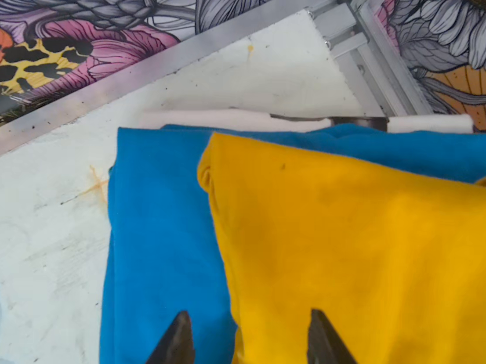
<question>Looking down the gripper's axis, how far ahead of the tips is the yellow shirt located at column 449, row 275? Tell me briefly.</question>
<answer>Approximately 31 mm.</answer>
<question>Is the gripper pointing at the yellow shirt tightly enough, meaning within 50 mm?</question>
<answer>no</answer>
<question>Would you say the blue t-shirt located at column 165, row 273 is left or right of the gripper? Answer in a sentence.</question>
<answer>That's left.</answer>
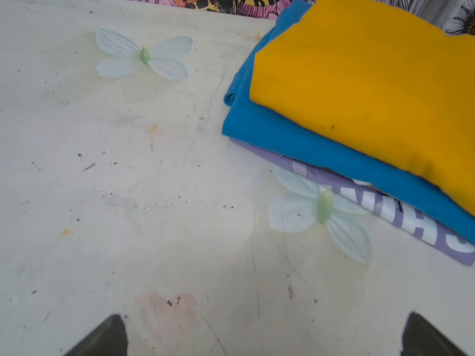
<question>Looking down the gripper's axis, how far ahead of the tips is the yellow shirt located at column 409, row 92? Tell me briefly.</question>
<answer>Approximately 129 mm.</answer>
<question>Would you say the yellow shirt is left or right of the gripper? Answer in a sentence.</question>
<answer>That's right.</answer>
